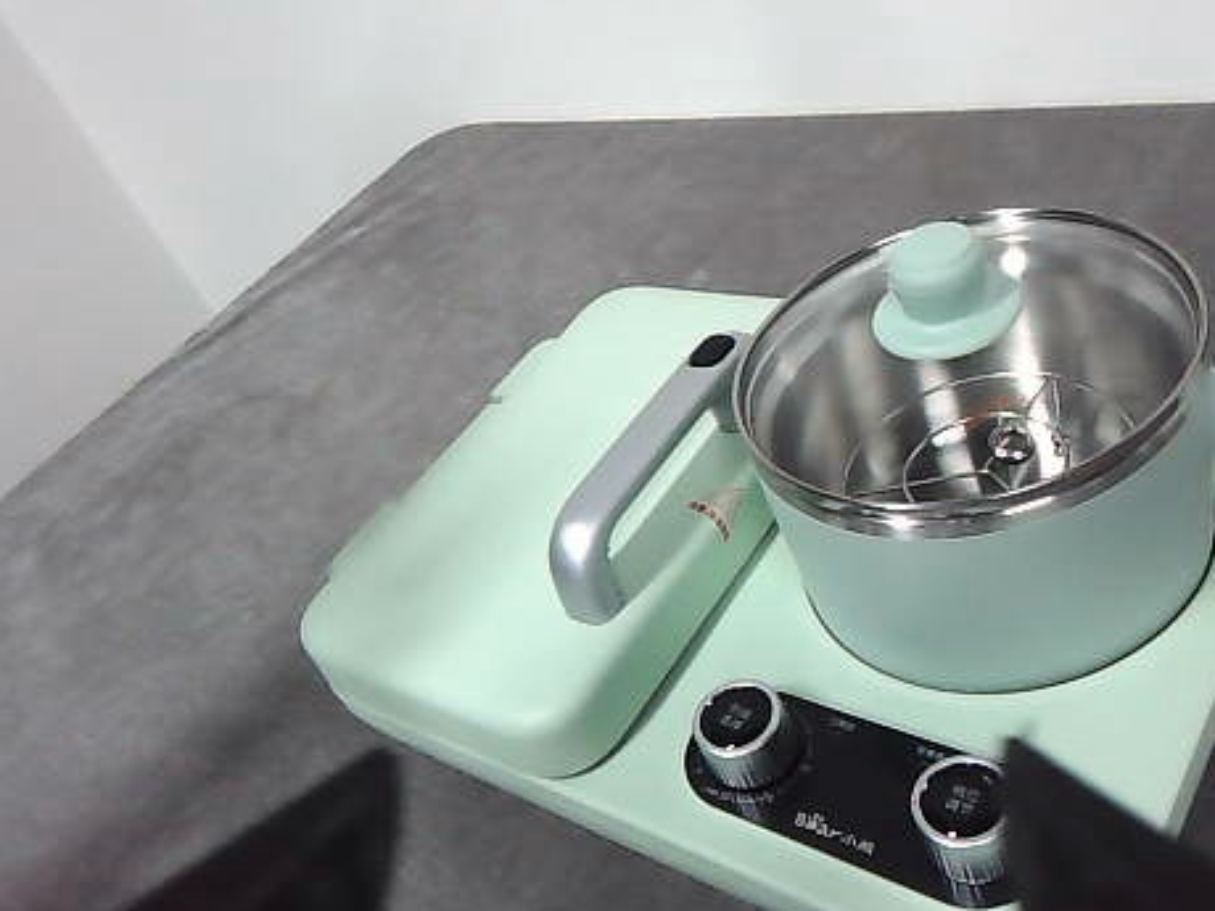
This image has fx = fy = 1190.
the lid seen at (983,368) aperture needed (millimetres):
98
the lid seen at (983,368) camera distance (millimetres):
388
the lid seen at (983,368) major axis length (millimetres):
150
